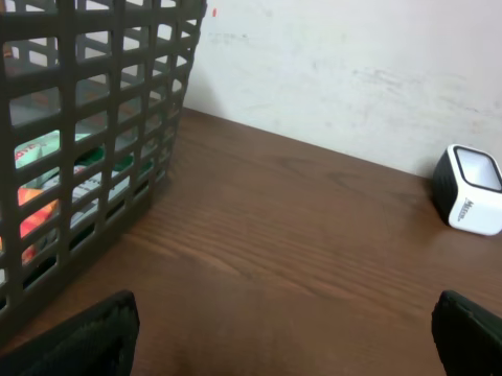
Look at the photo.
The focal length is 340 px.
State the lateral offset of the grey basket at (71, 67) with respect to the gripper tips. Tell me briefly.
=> Something like 4.0 inches left.
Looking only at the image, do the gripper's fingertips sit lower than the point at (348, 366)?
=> No.
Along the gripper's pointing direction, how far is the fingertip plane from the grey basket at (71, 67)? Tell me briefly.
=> 3.9 inches or so.
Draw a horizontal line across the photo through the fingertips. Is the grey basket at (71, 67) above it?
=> Yes.
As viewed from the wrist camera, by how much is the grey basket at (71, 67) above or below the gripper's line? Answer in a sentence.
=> It's 2.1 inches up.
